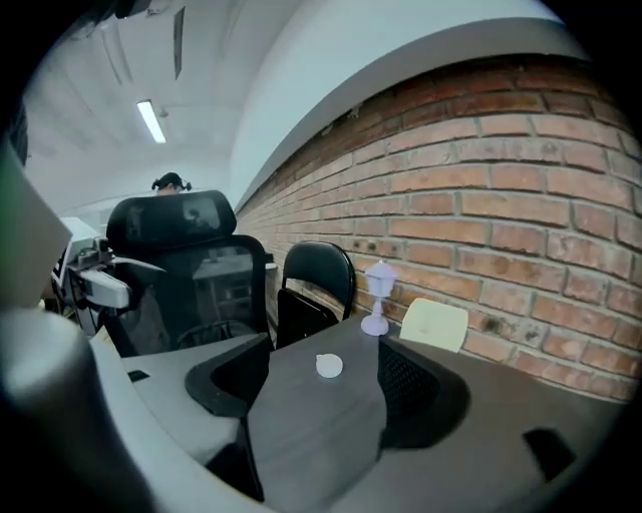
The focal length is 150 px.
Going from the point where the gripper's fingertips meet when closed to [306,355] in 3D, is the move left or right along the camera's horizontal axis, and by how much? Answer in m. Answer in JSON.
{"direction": "left", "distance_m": 0.025}

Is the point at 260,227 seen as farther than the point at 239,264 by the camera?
Yes

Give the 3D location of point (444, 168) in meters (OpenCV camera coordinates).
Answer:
(0.280, -0.196, 0.257)

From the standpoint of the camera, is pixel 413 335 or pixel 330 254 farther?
pixel 330 254

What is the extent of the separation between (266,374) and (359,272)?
0.45 meters

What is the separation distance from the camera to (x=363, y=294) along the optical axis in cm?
49.2

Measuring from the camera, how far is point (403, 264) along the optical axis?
372 mm

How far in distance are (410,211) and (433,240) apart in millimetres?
93

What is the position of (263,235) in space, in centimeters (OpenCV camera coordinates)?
(-56.3, -18.8, 141.3)

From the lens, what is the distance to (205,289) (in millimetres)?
365

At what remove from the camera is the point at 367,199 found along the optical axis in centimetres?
44.8

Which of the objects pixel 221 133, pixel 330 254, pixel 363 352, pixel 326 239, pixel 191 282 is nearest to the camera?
pixel 363 352

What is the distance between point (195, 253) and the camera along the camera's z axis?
0.36 m

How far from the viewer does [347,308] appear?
498 mm

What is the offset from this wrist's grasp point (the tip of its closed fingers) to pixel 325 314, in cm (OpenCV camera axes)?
(2.3, 15.8, 41.2)

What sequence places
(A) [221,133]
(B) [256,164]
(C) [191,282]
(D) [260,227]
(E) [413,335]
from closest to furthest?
1. (E) [413,335]
2. (C) [191,282]
3. (B) [256,164]
4. (D) [260,227]
5. (A) [221,133]

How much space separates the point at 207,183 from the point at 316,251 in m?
3.49

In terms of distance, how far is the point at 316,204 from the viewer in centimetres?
66.5

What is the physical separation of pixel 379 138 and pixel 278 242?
908 mm

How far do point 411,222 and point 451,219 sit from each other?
0.10 m

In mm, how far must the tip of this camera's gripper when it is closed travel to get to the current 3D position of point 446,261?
341

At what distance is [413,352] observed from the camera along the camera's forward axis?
2.41 inches

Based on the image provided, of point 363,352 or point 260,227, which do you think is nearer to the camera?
point 363,352

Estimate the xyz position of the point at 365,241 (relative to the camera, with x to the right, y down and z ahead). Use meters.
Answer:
(0.141, -0.042, 0.467)

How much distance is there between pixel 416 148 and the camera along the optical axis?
29.7 cm

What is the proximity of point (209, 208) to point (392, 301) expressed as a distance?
0.59 meters

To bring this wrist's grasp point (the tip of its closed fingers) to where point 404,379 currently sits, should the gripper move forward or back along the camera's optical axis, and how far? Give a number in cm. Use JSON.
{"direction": "back", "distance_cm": 5.0}
